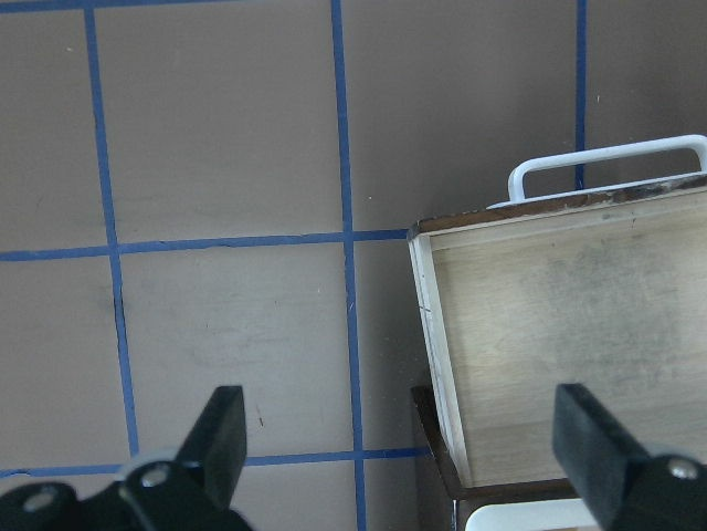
Operator: Give me the depth of the spot at (436, 201). I need it in mm.
Robot: approx. 530 mm
Operator: How far from the camera would you say the spot at (685, 87) is (mm)?
Robot: approx. 523 mm
Operator: Which of these is closer to the viewer: the spot at (218, 429) or the spot at (546, 486)?
Robot: the spot at (218, 429)
